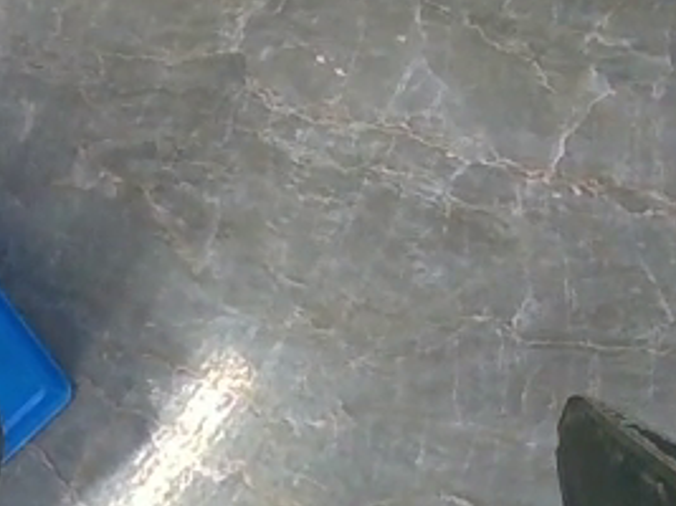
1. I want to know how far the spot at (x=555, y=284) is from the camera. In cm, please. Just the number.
37.1
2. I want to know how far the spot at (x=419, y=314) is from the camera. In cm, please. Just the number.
37.8
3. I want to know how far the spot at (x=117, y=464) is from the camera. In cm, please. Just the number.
38.4
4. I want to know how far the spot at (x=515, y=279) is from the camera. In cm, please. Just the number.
37.4
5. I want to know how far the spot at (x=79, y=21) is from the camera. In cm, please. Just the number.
45.3
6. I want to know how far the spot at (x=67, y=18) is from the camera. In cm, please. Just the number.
45.4
